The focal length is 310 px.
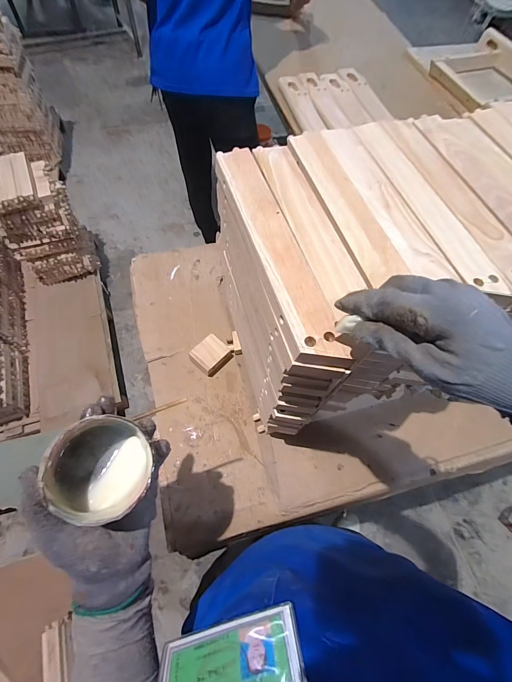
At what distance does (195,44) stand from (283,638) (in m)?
1.226

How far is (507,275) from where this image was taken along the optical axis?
1.015 feet

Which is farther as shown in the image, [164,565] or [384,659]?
[164,565]

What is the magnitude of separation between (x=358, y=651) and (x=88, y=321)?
141.2 cm

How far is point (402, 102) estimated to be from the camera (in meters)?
1.066

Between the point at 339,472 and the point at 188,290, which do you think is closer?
the point at 339,472

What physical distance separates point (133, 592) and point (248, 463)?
0.287 metres

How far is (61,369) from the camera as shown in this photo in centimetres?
127.3

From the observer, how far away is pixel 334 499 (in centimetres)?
51.5

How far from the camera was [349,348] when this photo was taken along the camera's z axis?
0.863ft

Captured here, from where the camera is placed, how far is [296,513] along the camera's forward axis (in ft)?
1.658

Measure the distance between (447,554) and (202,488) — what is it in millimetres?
1154

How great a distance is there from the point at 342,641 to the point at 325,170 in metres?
0.434

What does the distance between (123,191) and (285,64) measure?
3.914 feet

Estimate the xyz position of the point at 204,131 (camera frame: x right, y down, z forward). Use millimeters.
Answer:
(-176, -712, 1061)

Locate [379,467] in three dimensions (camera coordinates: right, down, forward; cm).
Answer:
(21.1, 21.9, 53.2)

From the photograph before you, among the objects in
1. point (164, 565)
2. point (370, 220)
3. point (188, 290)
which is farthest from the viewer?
point (164, 565)

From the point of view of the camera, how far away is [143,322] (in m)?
0.643

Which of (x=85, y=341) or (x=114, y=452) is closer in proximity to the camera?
(x=114, y=452)

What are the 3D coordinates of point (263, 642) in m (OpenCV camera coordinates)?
(0.005, 0.209, 0.211)

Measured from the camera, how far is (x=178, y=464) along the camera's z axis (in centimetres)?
52.8

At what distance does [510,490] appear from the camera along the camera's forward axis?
1247 mm

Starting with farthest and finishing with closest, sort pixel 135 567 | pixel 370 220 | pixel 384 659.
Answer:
pixel 370 220 → pixel 135 567 → pixel 384 659
